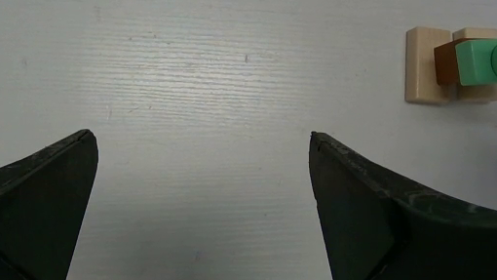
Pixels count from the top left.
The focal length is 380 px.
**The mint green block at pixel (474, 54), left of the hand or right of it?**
right

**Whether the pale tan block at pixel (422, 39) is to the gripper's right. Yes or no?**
Yes.

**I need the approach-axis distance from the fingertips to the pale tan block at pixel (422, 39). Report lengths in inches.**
5.8

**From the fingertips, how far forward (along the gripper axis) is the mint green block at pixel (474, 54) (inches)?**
4.2

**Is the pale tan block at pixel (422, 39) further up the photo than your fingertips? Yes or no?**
Yes.

